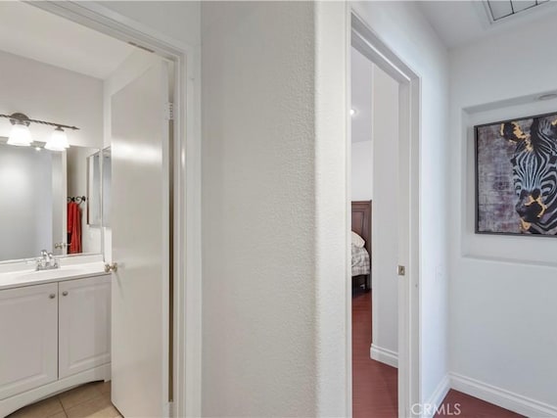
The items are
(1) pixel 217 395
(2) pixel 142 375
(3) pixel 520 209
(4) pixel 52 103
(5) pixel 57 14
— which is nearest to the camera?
(5) pixel 57 14

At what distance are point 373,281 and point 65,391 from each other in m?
2.66

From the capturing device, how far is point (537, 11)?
176cm

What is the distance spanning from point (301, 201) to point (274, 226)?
0.54ft

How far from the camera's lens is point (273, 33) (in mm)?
1101

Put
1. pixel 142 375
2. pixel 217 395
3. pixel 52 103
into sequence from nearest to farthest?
1. pixel 217 395
2. pixel 142 375
3. pixel 52 103

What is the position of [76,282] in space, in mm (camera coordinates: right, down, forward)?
(-1553, 565, 2233)

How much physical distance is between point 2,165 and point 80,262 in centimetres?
98

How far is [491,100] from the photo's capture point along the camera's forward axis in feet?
6.65

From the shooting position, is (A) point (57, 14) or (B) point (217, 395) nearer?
(A) point (57, 14)

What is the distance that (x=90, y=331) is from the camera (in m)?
2.30

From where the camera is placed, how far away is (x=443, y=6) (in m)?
1.71

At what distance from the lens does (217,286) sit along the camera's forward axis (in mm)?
1353

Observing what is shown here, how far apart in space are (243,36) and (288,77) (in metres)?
0.38

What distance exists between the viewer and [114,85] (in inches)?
104

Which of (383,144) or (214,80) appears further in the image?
(383,144)

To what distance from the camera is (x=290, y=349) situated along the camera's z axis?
40.6 inches

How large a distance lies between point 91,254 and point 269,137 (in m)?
2.46

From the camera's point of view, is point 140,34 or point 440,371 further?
point 440,371

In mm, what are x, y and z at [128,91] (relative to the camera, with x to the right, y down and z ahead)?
(-942, -741, 1820)

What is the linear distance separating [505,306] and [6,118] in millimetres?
4011

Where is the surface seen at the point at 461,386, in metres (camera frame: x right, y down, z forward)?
(1.38, 1.33, 2.15)

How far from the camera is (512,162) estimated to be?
2018 millimetres
